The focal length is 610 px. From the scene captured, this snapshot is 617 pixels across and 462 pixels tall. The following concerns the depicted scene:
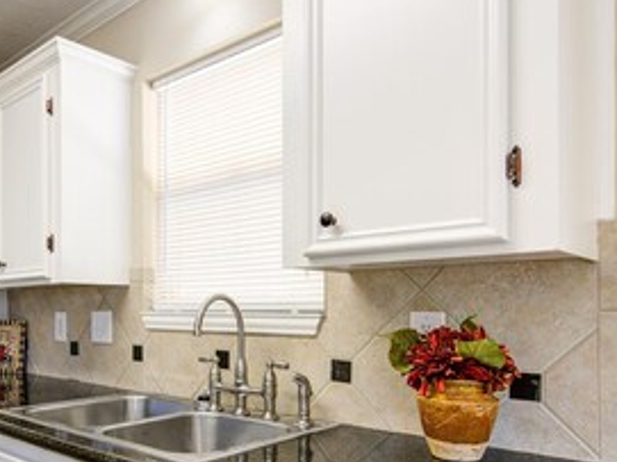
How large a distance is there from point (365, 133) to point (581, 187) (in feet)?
1.38

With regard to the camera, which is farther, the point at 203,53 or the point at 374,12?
the point at 203,53

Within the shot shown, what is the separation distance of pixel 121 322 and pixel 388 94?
4.75 feet

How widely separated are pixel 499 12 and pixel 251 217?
100cm

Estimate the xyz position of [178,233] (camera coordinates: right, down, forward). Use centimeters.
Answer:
(-49, 1, 224)

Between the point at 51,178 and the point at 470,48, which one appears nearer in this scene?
the point at 470,48

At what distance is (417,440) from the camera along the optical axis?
1546mm

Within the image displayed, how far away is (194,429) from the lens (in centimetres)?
180

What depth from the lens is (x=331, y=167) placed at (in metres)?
1.44

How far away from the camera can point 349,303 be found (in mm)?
1737

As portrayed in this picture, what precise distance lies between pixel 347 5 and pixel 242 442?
1148mm

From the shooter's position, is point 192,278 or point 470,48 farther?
point 192,278

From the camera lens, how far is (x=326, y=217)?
141 centimetres

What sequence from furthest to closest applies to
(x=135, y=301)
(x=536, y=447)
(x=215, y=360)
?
(x=135, y=301) → (x=215, y=360) → (x=536, y=447)

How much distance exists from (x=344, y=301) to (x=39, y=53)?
1.43m

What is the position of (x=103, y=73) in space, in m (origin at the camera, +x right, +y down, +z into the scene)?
(-0.78, -0.59, 2.29)

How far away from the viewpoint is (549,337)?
1460 mm

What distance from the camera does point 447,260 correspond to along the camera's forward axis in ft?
4.70

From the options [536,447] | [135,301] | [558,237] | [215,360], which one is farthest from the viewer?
[135,301]

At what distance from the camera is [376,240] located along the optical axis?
136cm

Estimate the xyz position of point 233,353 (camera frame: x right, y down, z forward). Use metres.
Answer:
(-0.25, 0.41, 1.98)

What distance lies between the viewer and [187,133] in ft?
7.37

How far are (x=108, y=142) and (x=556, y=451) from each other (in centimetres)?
176
